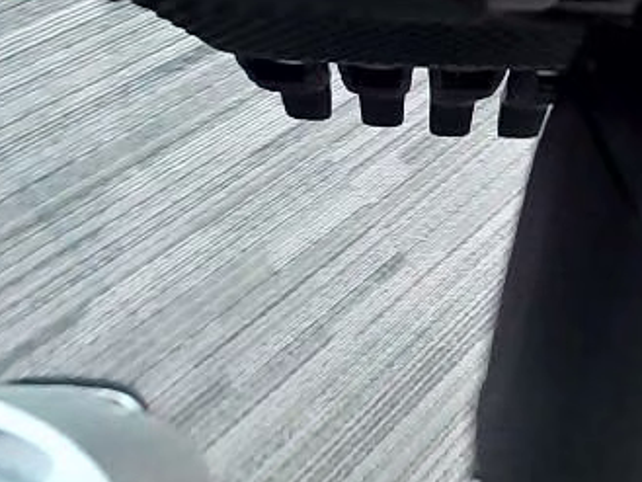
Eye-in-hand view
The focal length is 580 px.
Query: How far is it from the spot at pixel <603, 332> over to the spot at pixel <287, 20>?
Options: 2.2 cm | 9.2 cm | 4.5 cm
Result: 4.5 cm
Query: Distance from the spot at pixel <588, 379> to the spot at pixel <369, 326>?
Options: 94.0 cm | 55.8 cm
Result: 55.8 cm
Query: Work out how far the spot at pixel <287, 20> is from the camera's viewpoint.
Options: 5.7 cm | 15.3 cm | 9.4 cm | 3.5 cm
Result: 5.7 cm
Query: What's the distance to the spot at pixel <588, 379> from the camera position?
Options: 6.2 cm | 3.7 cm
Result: 6.2 cm
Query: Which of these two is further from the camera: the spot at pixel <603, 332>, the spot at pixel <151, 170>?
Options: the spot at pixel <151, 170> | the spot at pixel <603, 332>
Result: the spot at pixel <151, 170>
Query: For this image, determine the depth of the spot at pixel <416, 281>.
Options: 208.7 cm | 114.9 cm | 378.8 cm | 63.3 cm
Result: 63.3 cm
